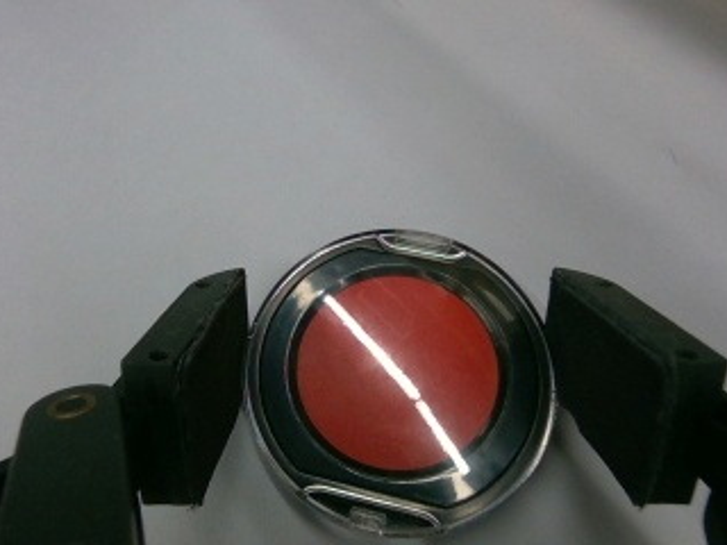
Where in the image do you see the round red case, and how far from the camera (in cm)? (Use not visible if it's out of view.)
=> 398,393, 8 cm
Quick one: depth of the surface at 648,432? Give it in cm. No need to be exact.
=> 6
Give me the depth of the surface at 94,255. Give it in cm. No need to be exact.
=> 11
